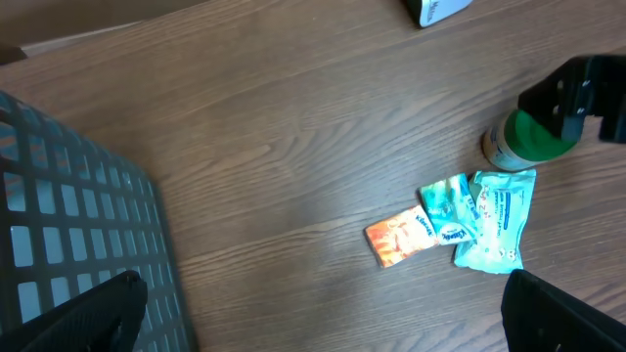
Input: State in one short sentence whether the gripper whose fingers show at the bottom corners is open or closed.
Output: The gripper is open, with its fingers wide apart.
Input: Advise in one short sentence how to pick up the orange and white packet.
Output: Pinch it gently by its edges so that the packet doesn't get crushed or torn.
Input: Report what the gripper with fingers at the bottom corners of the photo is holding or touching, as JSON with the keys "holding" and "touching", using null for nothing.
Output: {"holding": null, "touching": null}
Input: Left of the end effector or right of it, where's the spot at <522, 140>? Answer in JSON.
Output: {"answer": "right"}
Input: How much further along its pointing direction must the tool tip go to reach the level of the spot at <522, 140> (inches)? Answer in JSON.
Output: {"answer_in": 9.4}
